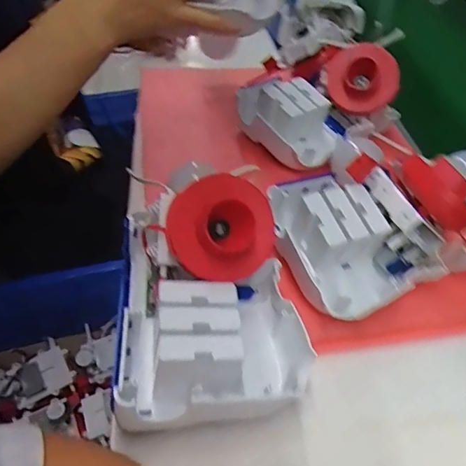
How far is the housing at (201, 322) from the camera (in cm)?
34.3
